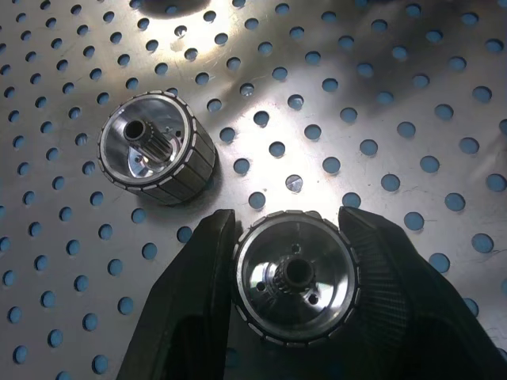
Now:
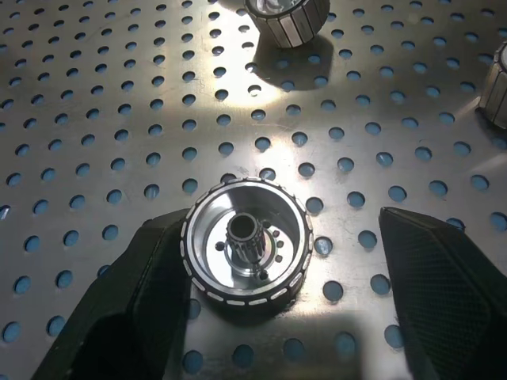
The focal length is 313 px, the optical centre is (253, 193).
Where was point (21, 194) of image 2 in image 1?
out of view
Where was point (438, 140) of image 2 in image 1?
[306, 19]
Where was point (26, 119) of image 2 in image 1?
out of view
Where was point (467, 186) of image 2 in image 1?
[334, 51]
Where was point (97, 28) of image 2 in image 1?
out of view
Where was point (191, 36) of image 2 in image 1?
out of view
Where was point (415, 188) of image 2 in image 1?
[292, 67]
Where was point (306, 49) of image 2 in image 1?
out of view
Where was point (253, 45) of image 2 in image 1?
out of view
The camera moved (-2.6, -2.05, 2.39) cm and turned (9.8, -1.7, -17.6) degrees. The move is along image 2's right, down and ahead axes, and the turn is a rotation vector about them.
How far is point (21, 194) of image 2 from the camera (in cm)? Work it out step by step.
Match in image 1: out of view, so can't triangulate
Depth by eye ≈ 12.4 cm
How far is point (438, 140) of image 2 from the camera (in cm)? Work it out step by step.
Match in image 1: (306, 19)
Lens distortion: small
Corrected for the turn = (306, 19) rotated by (-9.8, 1.7, 17.6) degrees = (351, 105)
Disparity in x = 351 − 438 = -87 px
Pixels from centre = 351 − 253 = 98 px
Depth = (focal length × move right − pixels from centre × move ahead) ÷ disparity = (313 × (-2.6) − 98 × 2.39) ÷ (-87) = (-813.8 − 234.22) ÷ (-87) = -1048.02 ÷ (-87) = 12.0 cm
